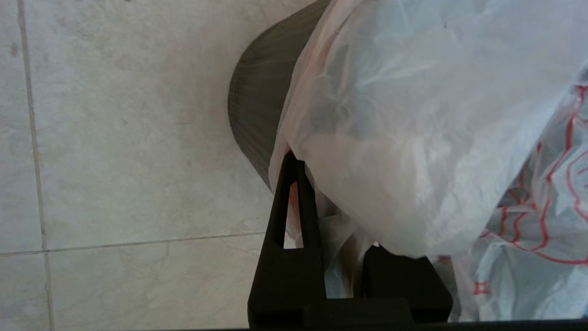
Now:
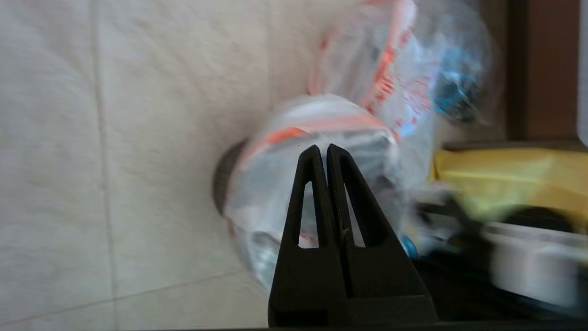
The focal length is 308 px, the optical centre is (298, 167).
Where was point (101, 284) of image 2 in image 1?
[21, 225]
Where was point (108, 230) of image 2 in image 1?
[33, 136]
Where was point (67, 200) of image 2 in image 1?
out of view
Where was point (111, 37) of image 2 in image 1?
out of view
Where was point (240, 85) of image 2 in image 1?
out of view
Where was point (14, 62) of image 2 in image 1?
out of view
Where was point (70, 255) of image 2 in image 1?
out of view
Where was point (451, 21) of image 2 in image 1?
out of view
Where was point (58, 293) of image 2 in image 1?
out of view
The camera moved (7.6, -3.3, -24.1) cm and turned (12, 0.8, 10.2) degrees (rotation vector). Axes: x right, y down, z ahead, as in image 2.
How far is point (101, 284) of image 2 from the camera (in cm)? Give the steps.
Same point in image 1: (21, 225)
Lens distortion: small
Corrected for the turn = (21, 225) rotated by (-12, -0.8, -10.2) degrees = (11, 352)
Parallax in x = 11 - 101 = -90 px
Pixels from centre = 11 - 298 = -287 px
Depth = (focal length × move right - pixels from centre × move ahead) / parallax = (308 × 7.6 - (-287) × (-24.1)) / (-90) = (2340.8 - 6916.7) / (-90) = -4575.9 / (-90) = 50.8 cm
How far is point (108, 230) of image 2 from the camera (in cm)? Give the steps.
Same point in image 1: (33, 136)
Lens distortion: small
Corrected for the turn = (33, 136) rotated by (-12, -0.8, -10.2) degrees = (25, 250)
Parallax in x = 25 - 108 = -83 px
Pixels from centre = 25 - 298 = -273 px
Depth = (focal length × move right - pixels from centre × move ahead) / parallax = (308 × 7.6 - (-273) × (-24.1)) / (-83) = (2340.8 - 6579.3) / (-83) = -4238.5 / (-83) = 51.1 cm
